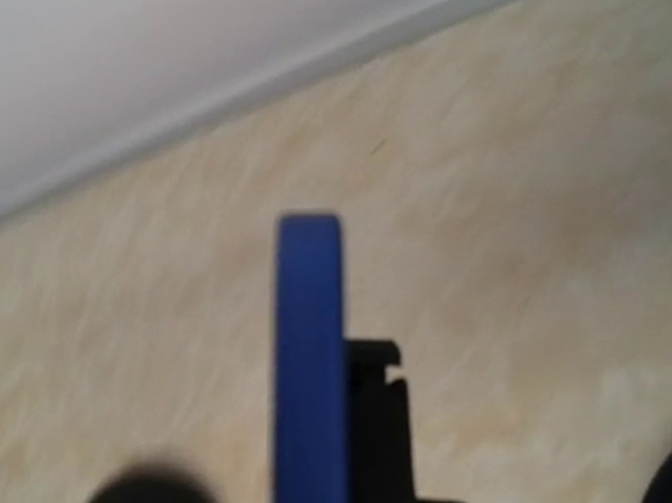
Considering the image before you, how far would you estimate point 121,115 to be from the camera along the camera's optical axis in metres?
0.529

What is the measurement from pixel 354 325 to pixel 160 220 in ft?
0.548

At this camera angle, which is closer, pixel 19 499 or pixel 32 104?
pixel 19 499

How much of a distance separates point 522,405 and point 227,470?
15.3 centimetres

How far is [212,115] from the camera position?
0.505 m

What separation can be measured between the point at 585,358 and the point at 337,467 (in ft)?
0.817

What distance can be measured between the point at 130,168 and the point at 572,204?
0.302m

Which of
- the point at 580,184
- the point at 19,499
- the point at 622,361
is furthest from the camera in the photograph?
the point at 19,499

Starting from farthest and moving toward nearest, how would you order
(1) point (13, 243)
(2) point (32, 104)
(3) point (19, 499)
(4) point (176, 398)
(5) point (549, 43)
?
(1) point (13, 243)
(2) point (32, 104)
(3) point (19, 499)
(4) point (176, 398)
(5) point (549, 43)

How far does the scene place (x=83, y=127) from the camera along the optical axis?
0.540 m

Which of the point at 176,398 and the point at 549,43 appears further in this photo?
the point at 176,398

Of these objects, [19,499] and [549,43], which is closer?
[549,43]

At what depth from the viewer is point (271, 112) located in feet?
1.509

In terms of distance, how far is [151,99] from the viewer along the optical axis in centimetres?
51.6

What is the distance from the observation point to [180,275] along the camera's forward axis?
452 mm

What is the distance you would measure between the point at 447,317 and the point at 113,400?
0.211 meters

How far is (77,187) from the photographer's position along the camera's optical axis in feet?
1.828

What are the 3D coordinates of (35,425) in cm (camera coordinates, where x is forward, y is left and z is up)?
(48.0, 19.1, -11.0)

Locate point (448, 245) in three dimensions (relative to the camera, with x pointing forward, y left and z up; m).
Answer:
(0.361, -0.051, 0.003)

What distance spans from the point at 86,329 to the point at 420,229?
233 millimetres

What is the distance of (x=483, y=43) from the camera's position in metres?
0.392

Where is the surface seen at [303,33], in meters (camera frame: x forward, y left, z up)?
(0.462, 0.019, 0.128)

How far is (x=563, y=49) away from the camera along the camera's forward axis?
0.364 meters
